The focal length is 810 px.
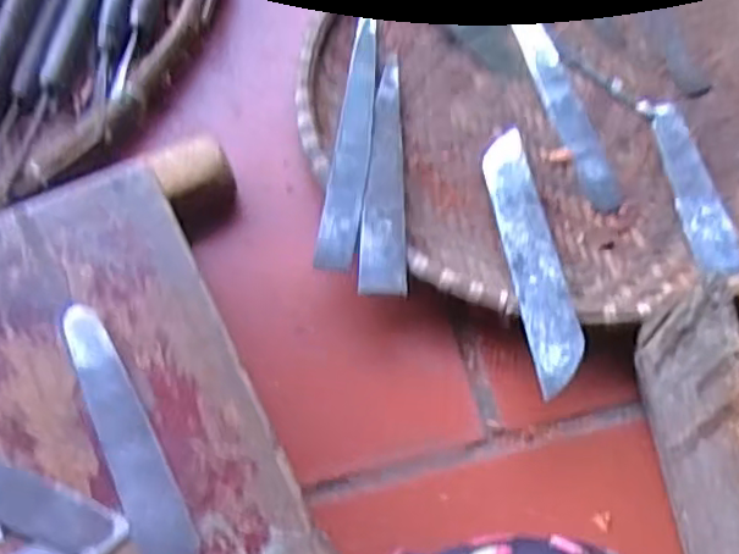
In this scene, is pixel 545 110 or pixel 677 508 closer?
pixel 677 508

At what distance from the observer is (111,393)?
14.18 inches

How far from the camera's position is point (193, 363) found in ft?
1.203

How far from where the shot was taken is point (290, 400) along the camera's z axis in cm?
42.6

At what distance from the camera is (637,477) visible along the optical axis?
407mm

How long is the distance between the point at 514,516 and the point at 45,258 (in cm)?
26.1

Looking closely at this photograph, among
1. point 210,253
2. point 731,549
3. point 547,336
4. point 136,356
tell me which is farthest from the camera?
point 210,253

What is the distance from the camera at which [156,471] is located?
0.344 m

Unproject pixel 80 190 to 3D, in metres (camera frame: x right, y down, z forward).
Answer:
(-0.144, -0.043, 0.408)

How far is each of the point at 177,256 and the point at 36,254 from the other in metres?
0.067

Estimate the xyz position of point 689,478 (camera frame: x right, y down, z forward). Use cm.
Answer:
(14.9, 9.4, 37.0)

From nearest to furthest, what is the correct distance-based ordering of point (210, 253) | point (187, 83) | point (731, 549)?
point (731, 549)
point (210, 253)
point (187, 83)

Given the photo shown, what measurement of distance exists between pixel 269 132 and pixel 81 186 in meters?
0.136

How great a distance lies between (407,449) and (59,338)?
0.178m

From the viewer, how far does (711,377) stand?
1.093ft

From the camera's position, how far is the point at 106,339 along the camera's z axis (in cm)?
37.1

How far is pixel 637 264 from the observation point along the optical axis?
1.477 feet

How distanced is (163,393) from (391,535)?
13.1 cm

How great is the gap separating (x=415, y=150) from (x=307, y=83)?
3.11 inches

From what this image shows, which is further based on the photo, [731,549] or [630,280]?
[630,280]

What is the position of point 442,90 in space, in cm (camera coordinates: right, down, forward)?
(4.7, -11.8, 51.2)

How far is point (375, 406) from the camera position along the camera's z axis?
0.430 m

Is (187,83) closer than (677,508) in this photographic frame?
No
